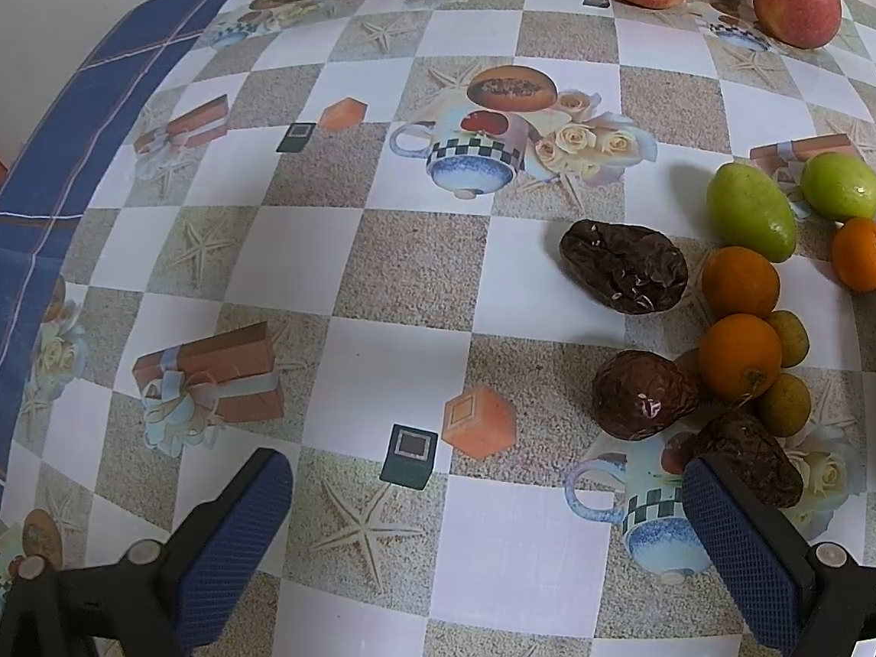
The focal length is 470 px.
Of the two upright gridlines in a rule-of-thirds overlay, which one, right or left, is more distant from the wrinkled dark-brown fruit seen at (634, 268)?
left
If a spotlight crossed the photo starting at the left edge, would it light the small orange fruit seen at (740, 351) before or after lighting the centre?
after
